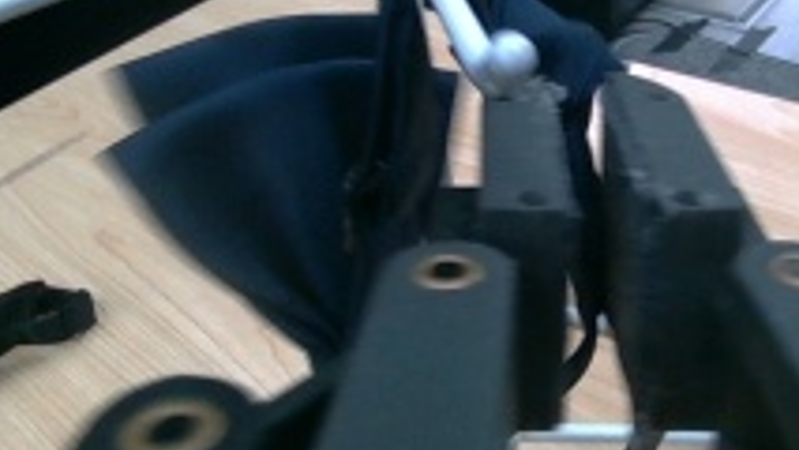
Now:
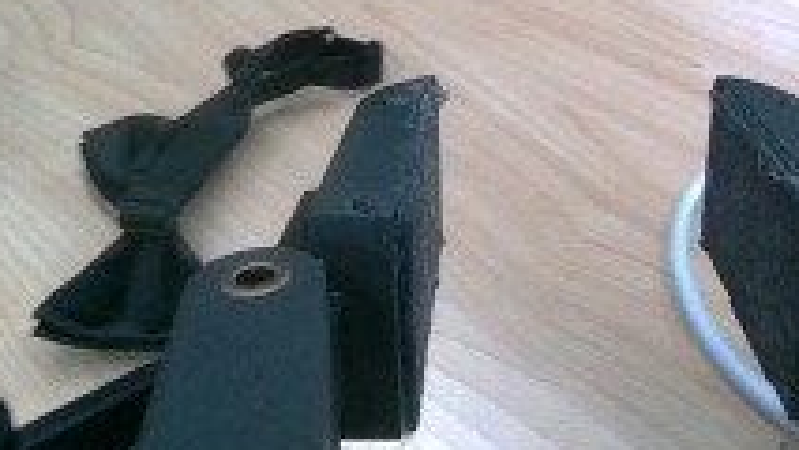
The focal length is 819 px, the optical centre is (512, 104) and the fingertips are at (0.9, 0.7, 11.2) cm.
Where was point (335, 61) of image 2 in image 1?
[44, 319]
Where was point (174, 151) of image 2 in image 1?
out of view
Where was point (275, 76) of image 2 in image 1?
out of view
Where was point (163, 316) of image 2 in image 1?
out of view
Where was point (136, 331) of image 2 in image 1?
out of view
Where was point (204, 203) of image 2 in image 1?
out of view
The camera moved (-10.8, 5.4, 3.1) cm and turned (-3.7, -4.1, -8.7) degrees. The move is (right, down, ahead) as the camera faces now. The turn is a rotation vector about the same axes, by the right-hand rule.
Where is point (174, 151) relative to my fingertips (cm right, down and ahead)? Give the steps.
In image 1: out of view, so can't triangulate
Depth by eye: about 26.1 cm
Right of the camera = (x - centre x) * depth / focal length = (174 - 512) * 26.1 / 819 = -10.8 cm
Down from the camera = (y - centre y) * depth / focal length = (151 - 104) * 26.1 / 819 = 1.5 cm
Offset = (right, down, depth) - fingertips = (-10.8, 1.5, 26.1) - (0.9, 0.7, 11.2) = (-11.7, 0.8, 14.9) cm
Would the fingertips close on that exact spot? no
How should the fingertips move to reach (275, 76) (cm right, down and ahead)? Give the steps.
In image 1: out of view, so can't triangulate
Depth by eye: about 30.2 cm
Right of the camera = (x - centre x) * depth / focal length = (275 - 512) * 30.2 / 819 = -8.7 cm
Down from the camera = (y - centre y) * depth / focal length = (76 - 104) * 30.2 / 819 = -1.0 cm
Offset = (right, down, depth) - fingertips = (-8.7, -1.0, 30.2) - (0.9, 0.7, 11.2) = (-9.6, -1.7, 19.0) cm
Would the fingertips close on that exact spot? no
